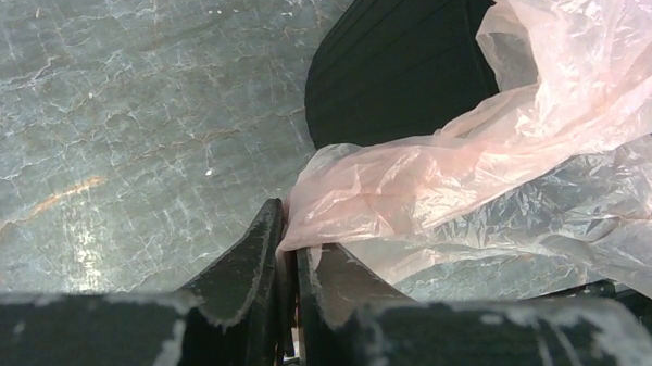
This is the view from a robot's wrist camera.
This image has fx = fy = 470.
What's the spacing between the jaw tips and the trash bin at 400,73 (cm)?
10.4
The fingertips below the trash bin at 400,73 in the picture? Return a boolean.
True
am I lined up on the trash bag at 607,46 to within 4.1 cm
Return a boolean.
False
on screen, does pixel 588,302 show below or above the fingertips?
Below
